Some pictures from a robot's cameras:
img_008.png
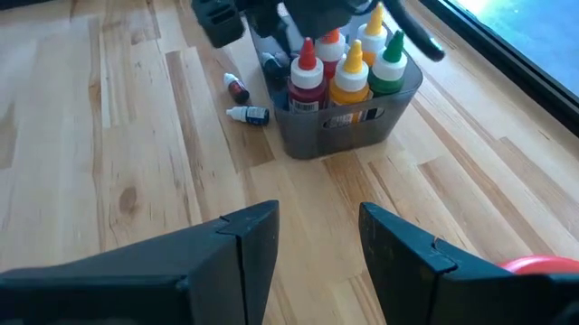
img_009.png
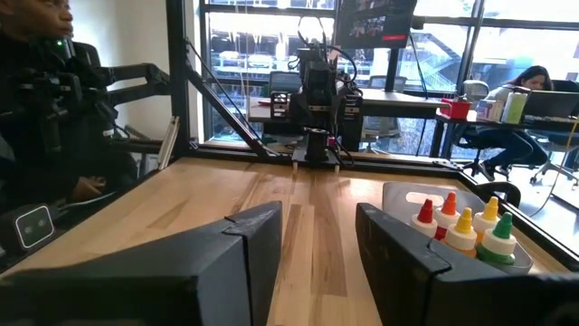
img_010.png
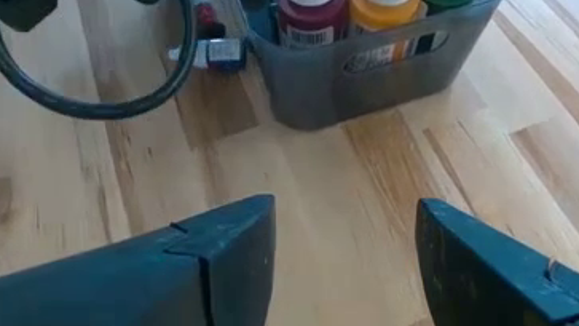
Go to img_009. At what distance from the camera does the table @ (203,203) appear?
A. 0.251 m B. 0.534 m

B

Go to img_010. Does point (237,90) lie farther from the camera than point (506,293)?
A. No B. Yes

B

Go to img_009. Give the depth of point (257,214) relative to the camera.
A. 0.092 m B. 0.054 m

A

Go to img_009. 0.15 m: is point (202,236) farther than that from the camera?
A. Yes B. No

B

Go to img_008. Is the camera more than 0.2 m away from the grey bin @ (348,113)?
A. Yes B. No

A

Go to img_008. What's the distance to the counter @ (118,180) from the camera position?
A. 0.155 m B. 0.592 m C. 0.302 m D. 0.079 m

C

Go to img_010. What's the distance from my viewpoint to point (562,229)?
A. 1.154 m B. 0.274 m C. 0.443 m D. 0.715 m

B

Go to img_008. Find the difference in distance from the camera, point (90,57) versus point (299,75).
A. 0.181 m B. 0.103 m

A

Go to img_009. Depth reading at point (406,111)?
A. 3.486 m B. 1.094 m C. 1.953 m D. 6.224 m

B

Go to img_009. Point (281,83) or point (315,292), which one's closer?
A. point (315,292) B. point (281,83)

A

